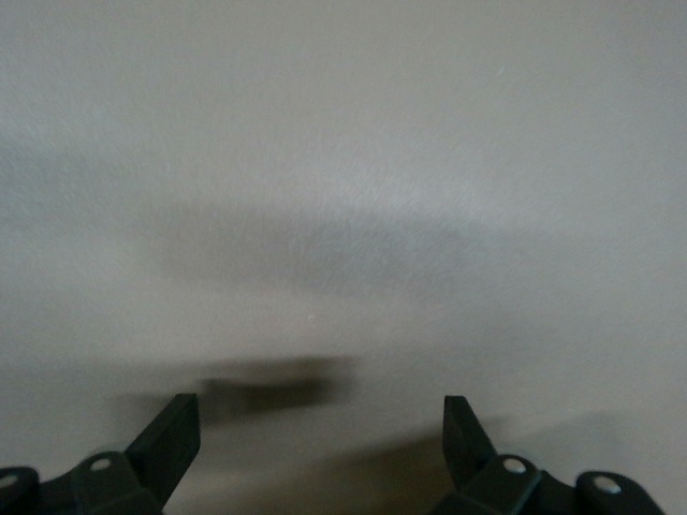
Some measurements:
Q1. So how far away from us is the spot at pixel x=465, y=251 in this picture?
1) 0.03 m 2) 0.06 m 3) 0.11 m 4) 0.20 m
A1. 4

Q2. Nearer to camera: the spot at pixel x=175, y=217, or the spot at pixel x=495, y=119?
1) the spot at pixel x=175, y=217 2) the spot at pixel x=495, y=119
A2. 1

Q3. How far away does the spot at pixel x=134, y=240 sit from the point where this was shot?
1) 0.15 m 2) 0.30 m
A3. 1

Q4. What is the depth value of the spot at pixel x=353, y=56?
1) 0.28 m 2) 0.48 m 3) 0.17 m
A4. 3

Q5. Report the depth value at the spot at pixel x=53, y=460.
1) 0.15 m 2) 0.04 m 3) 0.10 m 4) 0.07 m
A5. 1

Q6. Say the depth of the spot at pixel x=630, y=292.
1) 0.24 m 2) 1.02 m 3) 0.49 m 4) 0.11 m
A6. 1

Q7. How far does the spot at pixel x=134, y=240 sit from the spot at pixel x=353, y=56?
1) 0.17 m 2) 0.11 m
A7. 2

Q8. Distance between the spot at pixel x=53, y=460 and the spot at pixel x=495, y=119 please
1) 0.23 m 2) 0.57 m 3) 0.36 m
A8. 1

